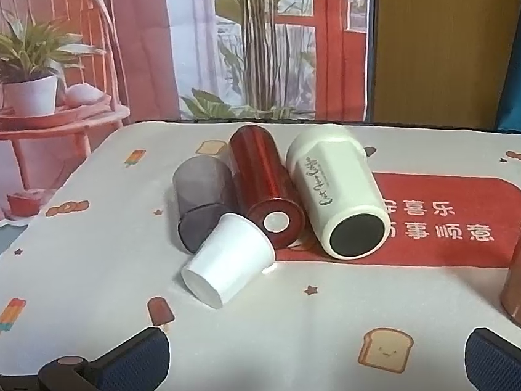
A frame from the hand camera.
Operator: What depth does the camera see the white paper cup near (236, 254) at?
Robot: Measured from the camera, the white paper cup near (236, 254) is 39.3 cm away.
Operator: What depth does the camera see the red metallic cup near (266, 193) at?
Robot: Measured from the camera, the red metallic cup near (266, 193) is 45.8 cm away.
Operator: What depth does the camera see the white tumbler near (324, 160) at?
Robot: Measured from the camera, the white tumbler near (324, 160) is 46.3 cm away.
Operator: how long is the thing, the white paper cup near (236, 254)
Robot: The true length of the white paper cup near (236, 254), not its pixel size, is 8.2 cm.
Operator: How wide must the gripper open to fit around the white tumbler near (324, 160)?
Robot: The width of the white tumbler near (324, 160) is 7.5 cm.
